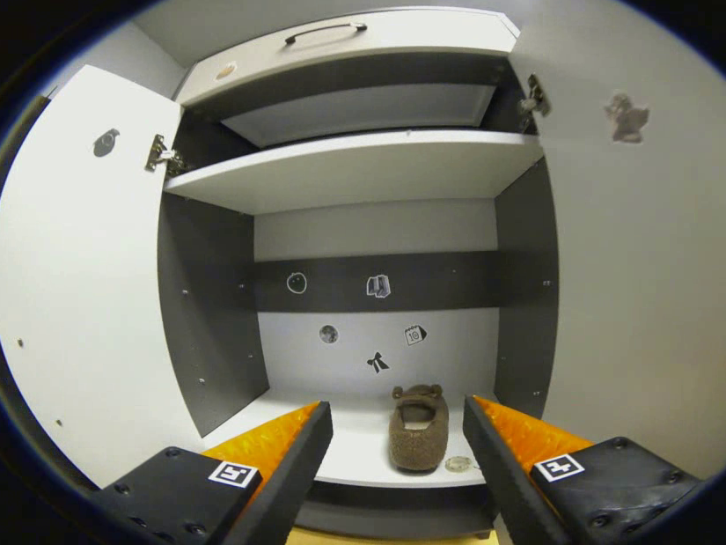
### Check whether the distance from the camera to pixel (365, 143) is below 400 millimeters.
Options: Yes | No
Yes

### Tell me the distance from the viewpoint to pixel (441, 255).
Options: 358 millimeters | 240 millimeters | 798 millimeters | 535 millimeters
535 millimeters

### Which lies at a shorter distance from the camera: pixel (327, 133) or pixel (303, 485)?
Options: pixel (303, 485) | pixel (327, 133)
pixel (303, 485)

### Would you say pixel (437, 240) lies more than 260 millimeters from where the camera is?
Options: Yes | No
Yes

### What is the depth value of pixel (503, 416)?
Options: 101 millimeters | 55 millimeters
101 millimeters

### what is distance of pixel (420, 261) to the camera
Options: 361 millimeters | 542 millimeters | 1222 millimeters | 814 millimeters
542 millimeters

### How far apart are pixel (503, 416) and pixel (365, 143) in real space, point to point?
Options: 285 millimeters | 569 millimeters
285 millimeters

